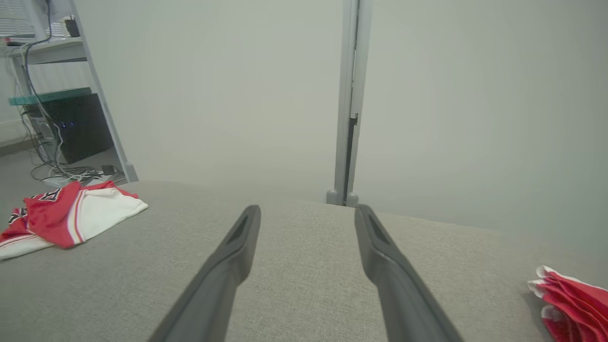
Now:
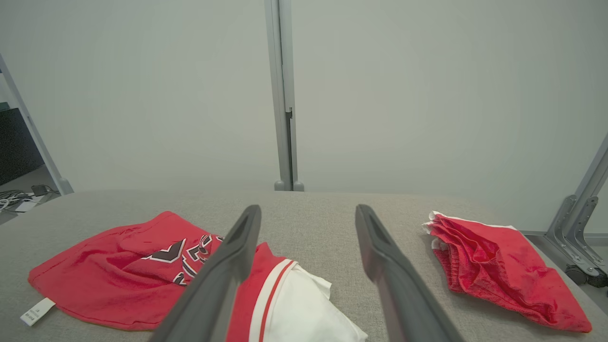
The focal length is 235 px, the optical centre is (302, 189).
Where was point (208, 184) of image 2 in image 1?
[260, 184]
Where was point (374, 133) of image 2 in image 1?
[449, 149]
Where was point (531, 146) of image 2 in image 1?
out of view
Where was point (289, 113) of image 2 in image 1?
[353, 119]
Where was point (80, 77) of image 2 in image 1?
[154, 70]
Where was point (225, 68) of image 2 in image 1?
[293, 68]
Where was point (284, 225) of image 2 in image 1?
[350, 253]
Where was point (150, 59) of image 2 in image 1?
[220, 55]
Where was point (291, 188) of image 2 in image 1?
[344, 198]
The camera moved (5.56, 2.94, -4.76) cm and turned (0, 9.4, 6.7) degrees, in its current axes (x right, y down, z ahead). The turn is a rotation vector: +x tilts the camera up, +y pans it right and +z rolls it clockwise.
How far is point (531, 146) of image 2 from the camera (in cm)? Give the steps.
Match in image 1: out of view, so can't triangulate
Estimated depth ≈ 71.7 cm
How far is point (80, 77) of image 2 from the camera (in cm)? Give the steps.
Match in image 1: (154, 70)
Lens distortion: too large to triangulate
Estimated depth ≈ 79.1 cm
